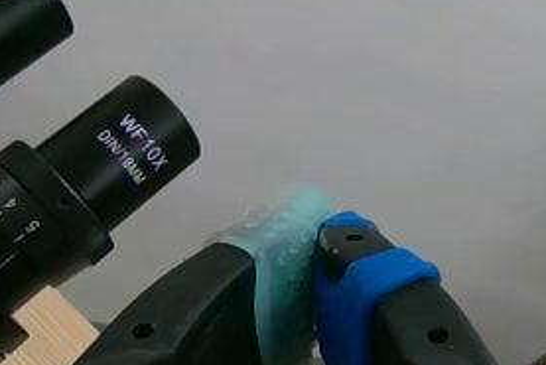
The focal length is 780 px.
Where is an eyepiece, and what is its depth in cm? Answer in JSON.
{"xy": [93, 166], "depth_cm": 18.9}
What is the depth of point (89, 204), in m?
0.19
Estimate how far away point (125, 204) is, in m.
0.20
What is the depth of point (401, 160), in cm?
130.5
